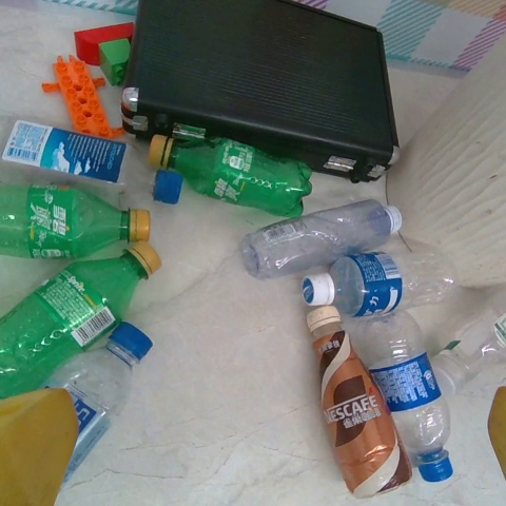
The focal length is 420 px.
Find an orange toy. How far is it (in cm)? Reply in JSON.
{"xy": [79, 92], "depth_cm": 41.0}
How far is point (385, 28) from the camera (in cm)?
59.5
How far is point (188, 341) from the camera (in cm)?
37.7
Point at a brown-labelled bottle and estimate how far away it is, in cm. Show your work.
Position in the image: (357, 411)
Edges: (322, 408), (377, 386)
Size in the image = sqrt((377 - 322)**2 + (408 - 386)**2) = 59 px
Real size ~ 5.2 cm
Depth = focal length * real size / size in the image = 420 * 5.2 / 59 = 37.0 cm
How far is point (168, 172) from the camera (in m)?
0.386
